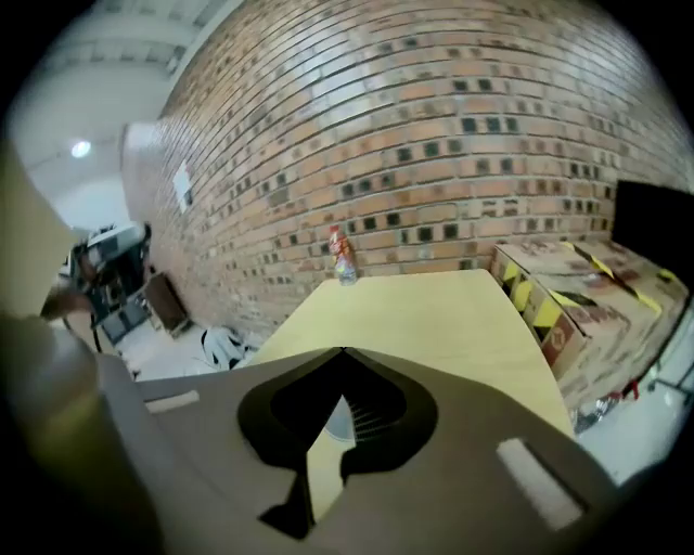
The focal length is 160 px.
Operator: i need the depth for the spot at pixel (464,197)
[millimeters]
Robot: 375 mm
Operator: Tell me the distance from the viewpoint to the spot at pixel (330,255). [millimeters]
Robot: 613 mm
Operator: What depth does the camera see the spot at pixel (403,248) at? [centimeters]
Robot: 50.4 cm
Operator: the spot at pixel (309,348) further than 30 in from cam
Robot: no
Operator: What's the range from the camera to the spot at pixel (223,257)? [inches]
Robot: 34.9 in
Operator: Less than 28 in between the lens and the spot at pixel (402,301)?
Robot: yes
